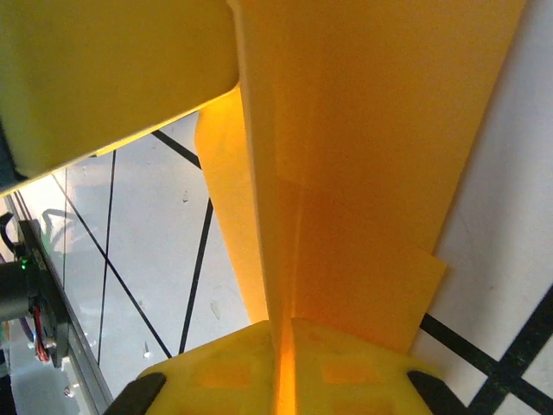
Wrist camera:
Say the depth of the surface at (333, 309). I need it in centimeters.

9

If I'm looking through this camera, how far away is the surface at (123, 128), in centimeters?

5

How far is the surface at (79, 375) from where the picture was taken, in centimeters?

30

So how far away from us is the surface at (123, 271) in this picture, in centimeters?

20

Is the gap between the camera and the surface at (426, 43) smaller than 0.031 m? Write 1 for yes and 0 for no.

0

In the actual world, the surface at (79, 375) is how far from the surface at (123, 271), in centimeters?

17

